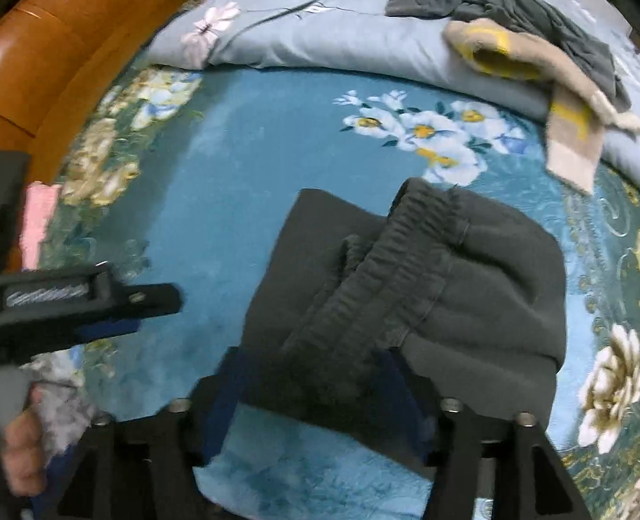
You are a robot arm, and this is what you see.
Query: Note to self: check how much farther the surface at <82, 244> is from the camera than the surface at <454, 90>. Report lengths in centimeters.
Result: 8.2 centimeters
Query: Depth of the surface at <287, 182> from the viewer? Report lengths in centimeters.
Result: 28.4 centimeters
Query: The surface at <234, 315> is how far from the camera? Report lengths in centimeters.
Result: 25.8 centimeters
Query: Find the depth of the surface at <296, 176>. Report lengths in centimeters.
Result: 28.4 centimeters
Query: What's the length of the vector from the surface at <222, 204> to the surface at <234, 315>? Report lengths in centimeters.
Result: 12.8 centimeters
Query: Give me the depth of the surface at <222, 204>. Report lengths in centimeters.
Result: 29.4 centimeters
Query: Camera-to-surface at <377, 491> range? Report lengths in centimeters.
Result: 18.7 centimeters
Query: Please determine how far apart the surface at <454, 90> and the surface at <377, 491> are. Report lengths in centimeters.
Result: 45.6 centimeters
